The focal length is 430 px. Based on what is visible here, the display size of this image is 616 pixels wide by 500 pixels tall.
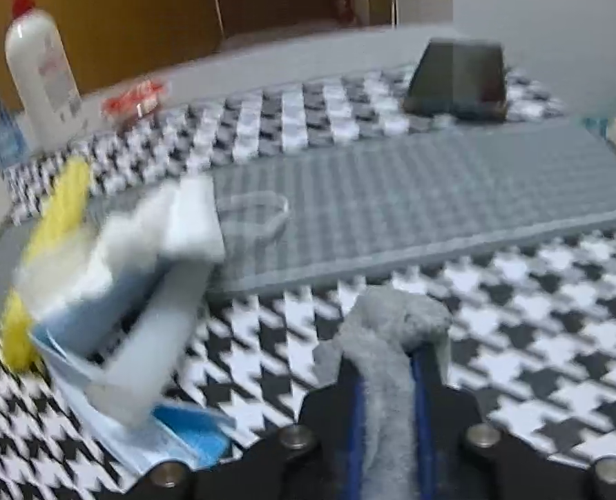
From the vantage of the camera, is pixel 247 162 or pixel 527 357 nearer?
pixel 527 357

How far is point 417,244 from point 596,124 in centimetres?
158.0

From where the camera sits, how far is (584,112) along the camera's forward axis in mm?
1303

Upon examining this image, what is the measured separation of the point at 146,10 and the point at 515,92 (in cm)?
217.3

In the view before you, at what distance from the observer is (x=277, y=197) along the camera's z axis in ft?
0.81

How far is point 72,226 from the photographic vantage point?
19.4 centimetres

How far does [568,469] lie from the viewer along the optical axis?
0.06 metres

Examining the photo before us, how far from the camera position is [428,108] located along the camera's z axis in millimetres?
290

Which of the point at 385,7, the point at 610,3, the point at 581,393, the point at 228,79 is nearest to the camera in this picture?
the point at 581,393

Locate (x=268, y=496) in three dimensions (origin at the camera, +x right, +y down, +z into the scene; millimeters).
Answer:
(-8, 42, 64)

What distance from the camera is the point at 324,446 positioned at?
7.9cm

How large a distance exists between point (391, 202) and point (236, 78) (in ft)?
0.90

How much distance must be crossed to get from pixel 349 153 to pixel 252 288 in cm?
11.8

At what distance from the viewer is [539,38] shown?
44.29 inches

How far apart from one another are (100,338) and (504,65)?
0.37 metres

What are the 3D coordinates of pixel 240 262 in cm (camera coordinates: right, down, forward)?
(-3.4, 0.6, 21.3)

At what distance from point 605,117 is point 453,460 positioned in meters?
1.77

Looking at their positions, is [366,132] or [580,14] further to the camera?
[580,14]

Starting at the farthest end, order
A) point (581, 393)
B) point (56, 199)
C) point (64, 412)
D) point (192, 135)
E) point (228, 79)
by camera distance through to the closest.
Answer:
point (228, 79) > point (192, 135) > point (56, 199) > point (64, 412) > point (581, 393)

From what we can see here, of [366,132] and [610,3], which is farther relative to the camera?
[610,3]

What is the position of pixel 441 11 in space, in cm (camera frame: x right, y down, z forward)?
(41.3, -80.1, 119.9)

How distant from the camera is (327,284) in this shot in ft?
0.63

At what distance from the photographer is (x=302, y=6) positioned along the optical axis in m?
3.37
